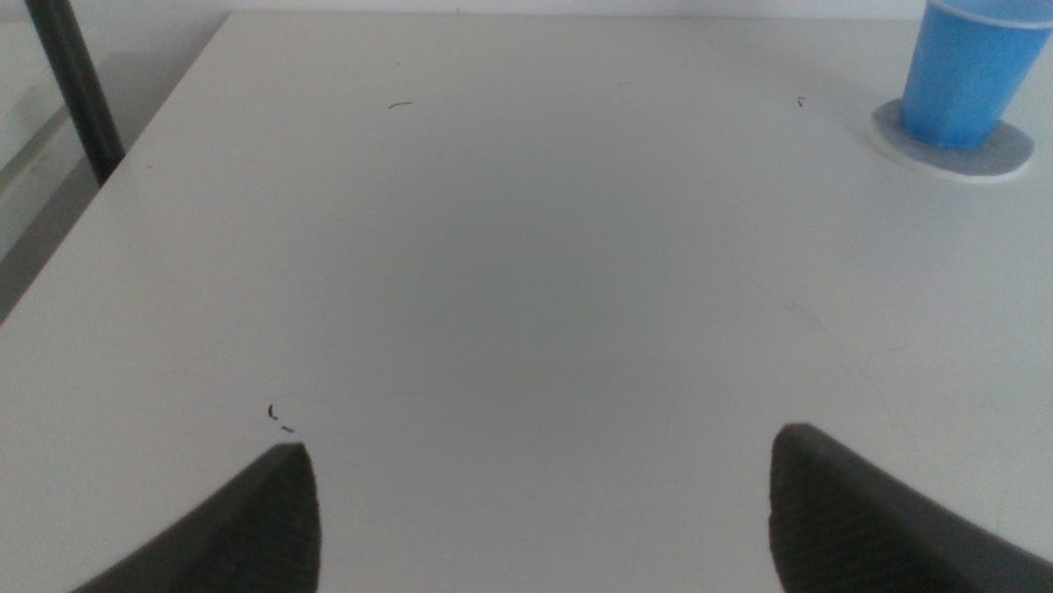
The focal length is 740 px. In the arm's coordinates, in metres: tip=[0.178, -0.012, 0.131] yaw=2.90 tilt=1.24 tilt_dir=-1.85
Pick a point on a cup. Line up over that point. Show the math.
Cup: pixel (974, 74)
Spot straight below the gripper: below the picture
Gap right in the picture ≈ 0.237 m
Gap up in the picture ≈ 0.296 m
Picture right, in the arm's axes = (cos(yaw), sin(yaw)) = (cos(2.90), sin(2.90)) = (-0.971, 0.239)
Picture up, in the arm's axes = (-sin(yaw), cos(yaw)) = (-0.239, -0.971)
Move = gap right * picture right + gap up * picture up = 0.237 * (-0.971, 0.239) + 0.296 * (-0.239, -0.971) = (-0.301, -0.231) m
Target = tip + move = (0.178, -0.012) + (-0.301, -0.231) = (-0.123, -0.243) m
Distance to move = sqrt((-0.301)^2 + (-0.231)^2) = 0.379 m
Lined up before moving (within 0.02 m)? 0.379 >= 0.02, so no
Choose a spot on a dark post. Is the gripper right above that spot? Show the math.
Dark post: pixel (74, 91)
Spot straight below the gripper: below the picture
Gap right in the picture ≈ -0.219 m
Gap up in the picture ≈ 0.281 m
Picture right, in the arm's axes = (cos(yaw), sin(yaw)) = (cos(2.90), sin(2.90)) = (-0.971, 0.239)
Picture up, in the arm's axes = (-sin(yaw), cos(yaw)) = (-0.239, -0.971)
Move = gap right * picture right + gap up * picture up = -0.219 * (-0.971, 0.239) + 0.281 * (-0.239, -0.971) = (0.145, -0.325) m
Target = tip + move = (0.178, -0.012) + (0.145, -0.325) = (0.323, -0.337) m
Distance to move = sqrt(0.145^2 + (-0.325)^2) = 0.356 m
Lined up (within 0.02 m)? 0.356 >= 0.02, so no
